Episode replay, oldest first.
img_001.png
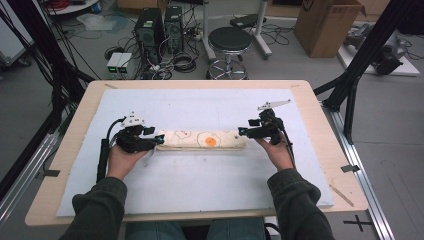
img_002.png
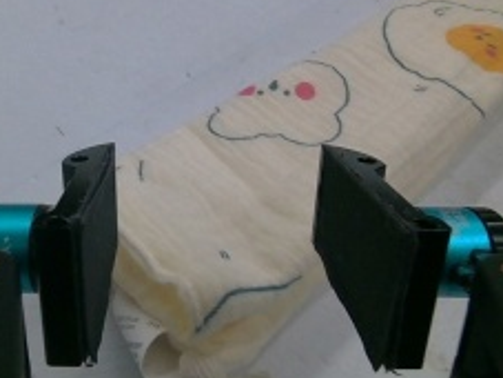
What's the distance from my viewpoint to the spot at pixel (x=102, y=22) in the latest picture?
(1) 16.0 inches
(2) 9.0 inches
(2) 9.0 inches

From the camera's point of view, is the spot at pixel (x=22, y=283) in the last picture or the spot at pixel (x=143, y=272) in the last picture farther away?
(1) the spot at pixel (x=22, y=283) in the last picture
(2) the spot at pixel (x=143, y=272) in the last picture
(2) the spot at pixel (x=143, y=272) in the last picture

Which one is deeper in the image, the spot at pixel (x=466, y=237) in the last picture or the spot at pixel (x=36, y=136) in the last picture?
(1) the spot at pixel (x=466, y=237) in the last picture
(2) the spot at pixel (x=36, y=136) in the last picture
(2) the spot at pixel (x=36, y=136) in the last picture

